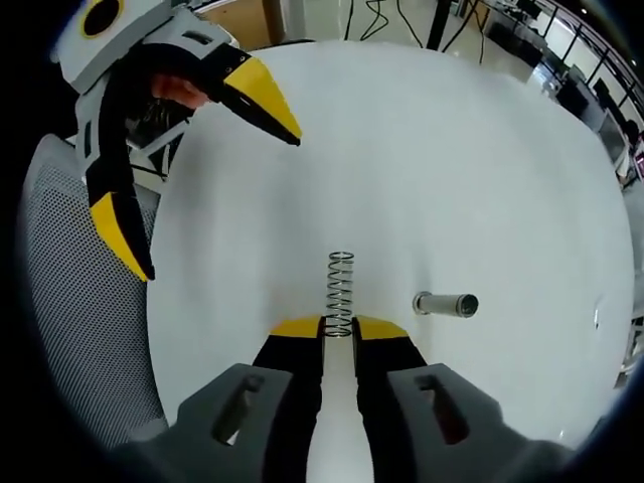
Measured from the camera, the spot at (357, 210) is 16.1 cm away.
